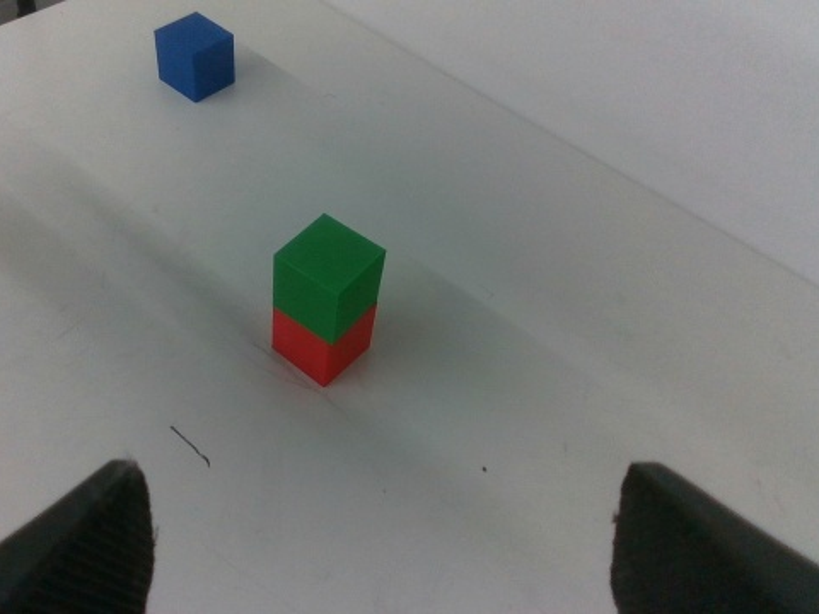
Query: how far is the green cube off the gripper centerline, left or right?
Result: left 18 mm
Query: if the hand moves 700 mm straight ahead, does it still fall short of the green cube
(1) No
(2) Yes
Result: 1
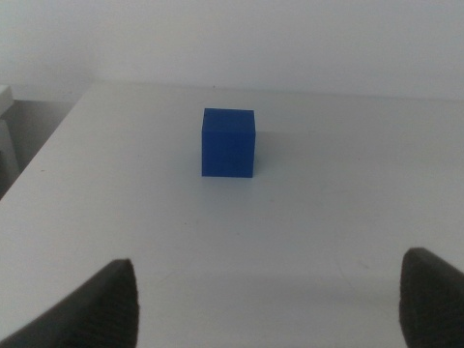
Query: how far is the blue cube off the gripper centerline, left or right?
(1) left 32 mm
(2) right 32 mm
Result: 1
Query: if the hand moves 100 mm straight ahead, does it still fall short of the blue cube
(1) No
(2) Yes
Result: 2
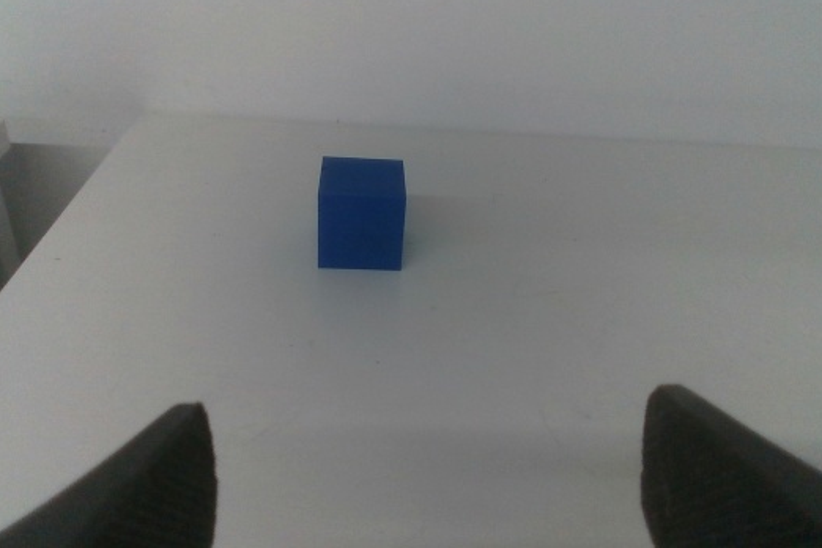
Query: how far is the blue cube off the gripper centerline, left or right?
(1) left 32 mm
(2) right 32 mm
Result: 1
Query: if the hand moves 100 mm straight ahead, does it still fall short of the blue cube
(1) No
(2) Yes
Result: 2
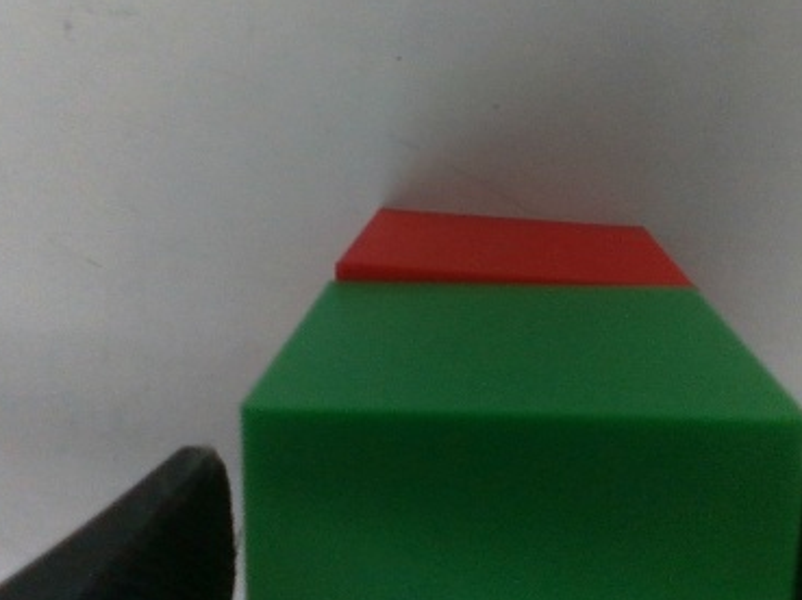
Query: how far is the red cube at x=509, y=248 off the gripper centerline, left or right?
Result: right 2 mm
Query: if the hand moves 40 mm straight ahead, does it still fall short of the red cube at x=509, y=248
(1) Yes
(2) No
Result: 1
